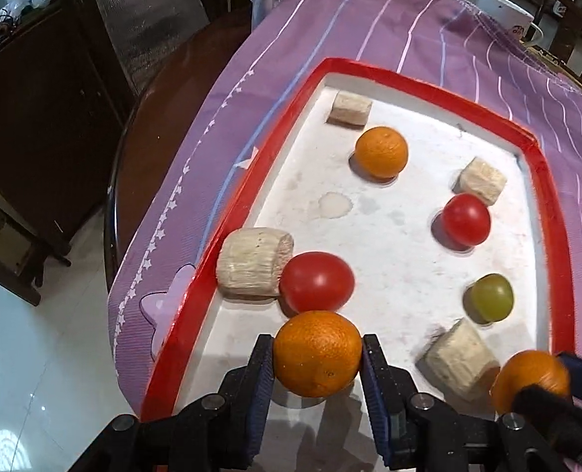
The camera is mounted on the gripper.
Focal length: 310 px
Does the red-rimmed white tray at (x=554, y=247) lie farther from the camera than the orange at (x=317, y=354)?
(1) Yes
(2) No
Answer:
1
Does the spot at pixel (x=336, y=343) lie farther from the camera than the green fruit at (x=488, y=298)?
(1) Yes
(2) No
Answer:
2
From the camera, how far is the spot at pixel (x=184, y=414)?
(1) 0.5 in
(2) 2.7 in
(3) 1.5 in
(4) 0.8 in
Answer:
2
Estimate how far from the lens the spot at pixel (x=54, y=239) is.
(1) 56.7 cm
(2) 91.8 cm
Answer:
2
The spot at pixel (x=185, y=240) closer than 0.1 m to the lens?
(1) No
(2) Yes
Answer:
1
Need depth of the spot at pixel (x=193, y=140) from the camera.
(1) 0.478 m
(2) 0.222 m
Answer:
2
